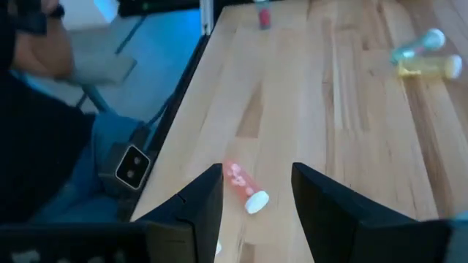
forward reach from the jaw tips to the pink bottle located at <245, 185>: 5.4 in
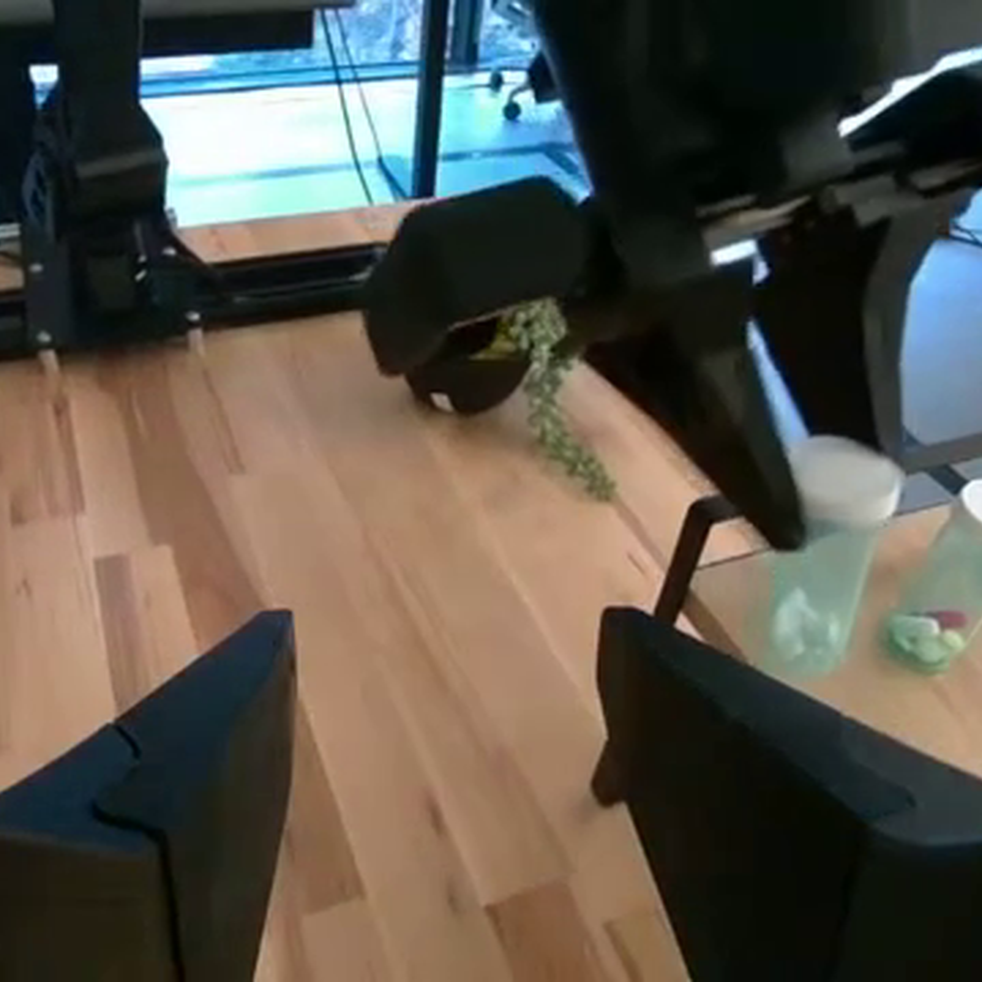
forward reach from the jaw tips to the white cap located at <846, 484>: 4.3 in
